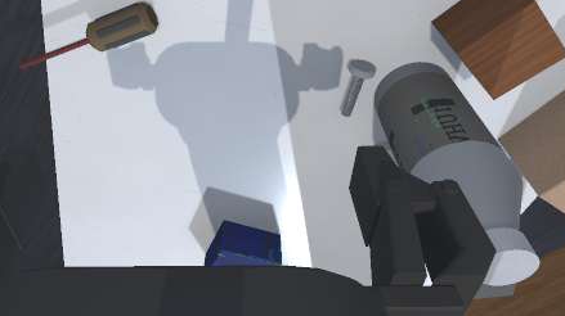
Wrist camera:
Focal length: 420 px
How far ahead of the fingertips is the bottle seen at (457,152), measured along the gripper's pointing direction? No need to be exact.
=> Approximately 7 cm.
How far ahead of the fingertips is the bolt seen at (359,72), measured along the gripper's pointing direction? No need to be exact.
=> Approximately 15 cm.
How far ahead of the fingertips is the box seen at (243,247), measured along the gripper's pointing direction? No need to be exact.
=> Approximately 15 cm.
How far ahead of the fingertips is the cube seen at (499,36), measured along the gripper's pointing direction? No need to be exact.
=> Approximately 12 cm.
How far ahead of the fingertips is the screwdriver seen at (111,31), measured along the gripper's pointing direction? No need to be exact.
=> Approximately 15 cm.
Does aligning the hand with the bolt seen at (359,72) involve moving right?
=> Yep
Tell me whether the bottle seen at (457,152) is left or right of the end effector.
=> Right, as far as I can tell.
Side offset from my fingertips to the screwdriver seen at (111,31)? No need to be exact.
=> 7 cm to the left.
